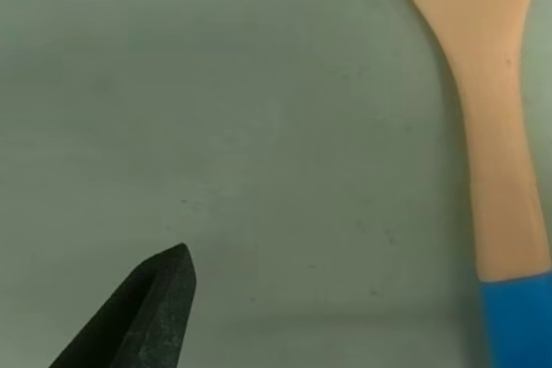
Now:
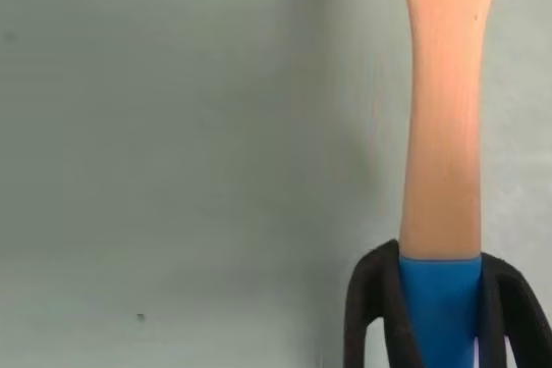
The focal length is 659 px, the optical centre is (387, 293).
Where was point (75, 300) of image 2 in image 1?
hidden
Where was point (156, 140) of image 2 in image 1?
[237, 196]
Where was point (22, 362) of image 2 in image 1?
out of view
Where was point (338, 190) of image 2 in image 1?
[428, 261]
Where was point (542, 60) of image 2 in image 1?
out of view
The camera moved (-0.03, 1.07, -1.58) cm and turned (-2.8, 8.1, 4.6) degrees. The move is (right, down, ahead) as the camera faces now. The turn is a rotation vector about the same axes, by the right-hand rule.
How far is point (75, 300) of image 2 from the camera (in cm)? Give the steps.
In image 1: hidden, so can't triangulate
Depth ≈ 15.3 cm
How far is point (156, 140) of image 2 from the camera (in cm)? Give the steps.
In image 1: (237, 196)
Lens distortion: small
Corrected for the turn = (237, 196) rotated by (2.8, -8.1, -4.6) degrees = (124, 175)
Disparity in y = 175 − 140 = 35 px
Pixels from centre = 175 − 293 = -118 px
Depth = (focal length × move down − pixels from centre × move ahead) ÷ disparity = (659 × 1.07 − (-118) × (-1.58)) ÷ 35 = (705.13 − 186.44) ÷ 35 = 518.69 ÷ 35 = 14.8 cm
